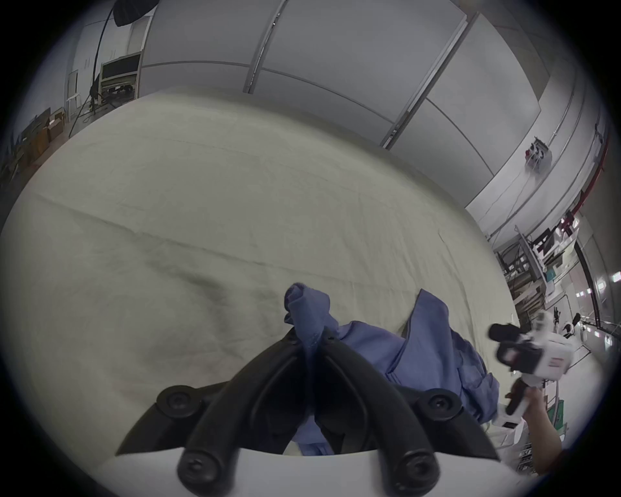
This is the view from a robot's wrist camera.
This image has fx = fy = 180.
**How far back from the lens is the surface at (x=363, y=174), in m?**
0.416 metres.

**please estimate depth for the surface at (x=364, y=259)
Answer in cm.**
24.8 centimetres.

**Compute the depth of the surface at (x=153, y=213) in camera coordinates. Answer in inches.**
6.1 inches.

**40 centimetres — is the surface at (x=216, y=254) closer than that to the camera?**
Yes.

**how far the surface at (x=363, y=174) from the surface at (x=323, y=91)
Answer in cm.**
89.5 centimetres.

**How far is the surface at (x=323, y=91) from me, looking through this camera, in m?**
0.852 metres.

